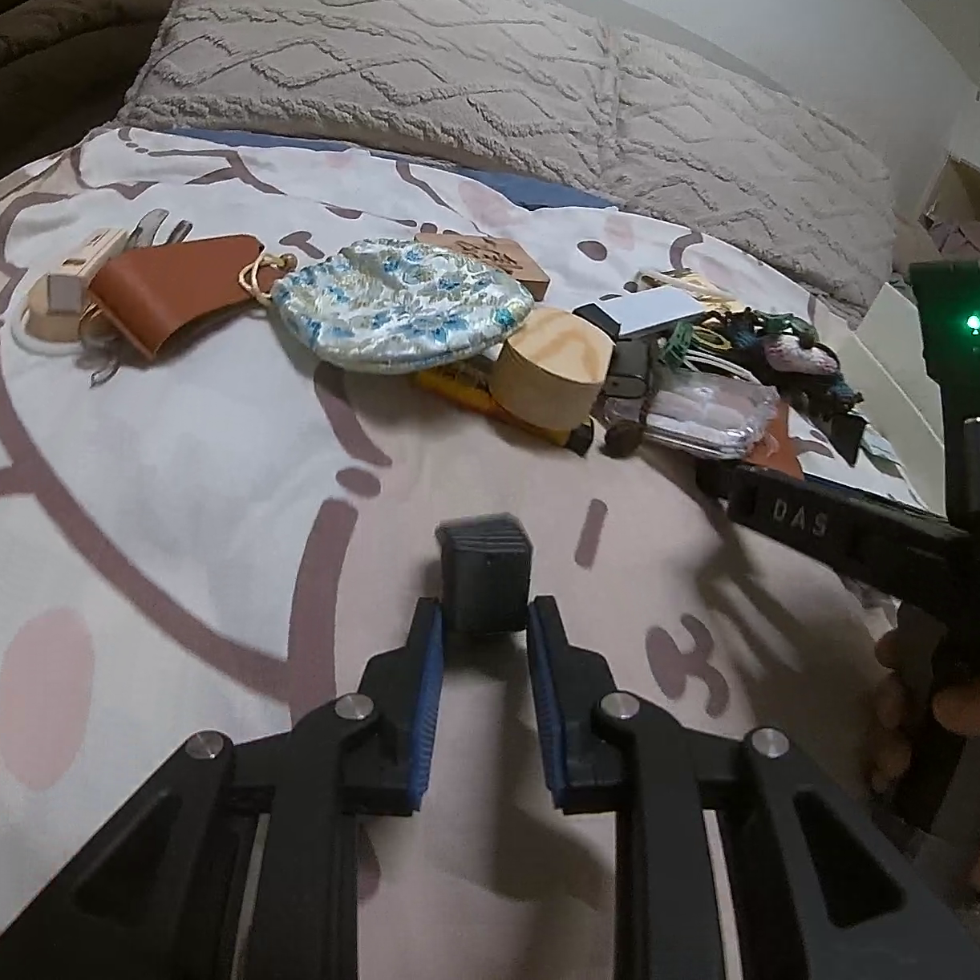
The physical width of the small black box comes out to 2.1 cm.
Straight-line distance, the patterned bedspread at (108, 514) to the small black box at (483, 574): 11.0 cm.
